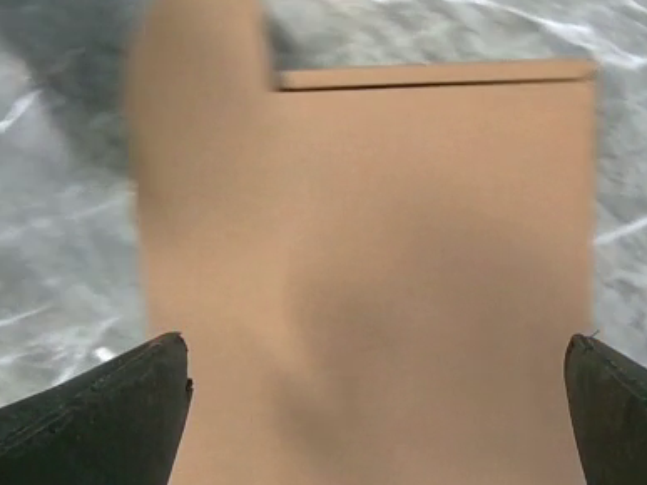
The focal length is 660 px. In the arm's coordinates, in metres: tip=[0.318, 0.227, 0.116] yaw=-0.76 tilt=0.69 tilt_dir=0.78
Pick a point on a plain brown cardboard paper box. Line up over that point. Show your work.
Plain brown cardboard paper box: at (365, 238)
Going straight down, the gripper lands at: (378, 297)
Gap right in the image: about -0.004 m
Gap up in the image: about 0.018 m
Image right, in the arm's axes = (cos(yaw), sin(yaw)) = (cos(-0.76), sin(-0.76)) = (0.725, -0.689)
Image up, in the arm's axes = (-sin(yaw), cos(yaw)) = (0.689, 0.725)
Move = gap right * image right + gap up * image up = -0.004 * (0.725, -0.689) + 0.018 * (0.689, 0.725) = (0.010, 0.016) m
New position = tip + move = (0.318, 0.227) + (0.010, 0.016) = (0.328, 0.243) m
Distance to move = sqrt(0.010^2 + 0.016^2) = 0.019 m
Already lined up (within 0.02 m)? 0.019 < 0.02, so yes
